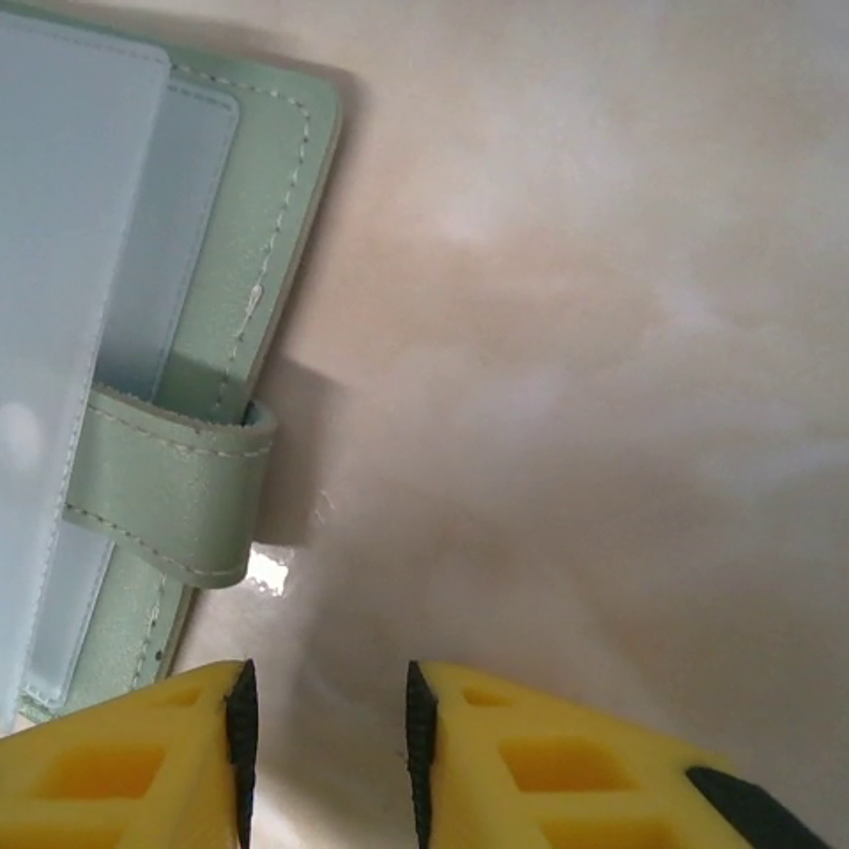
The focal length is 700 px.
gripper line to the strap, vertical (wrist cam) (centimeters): up 2.8
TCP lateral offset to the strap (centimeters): left 2.1
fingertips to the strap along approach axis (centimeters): 0.7
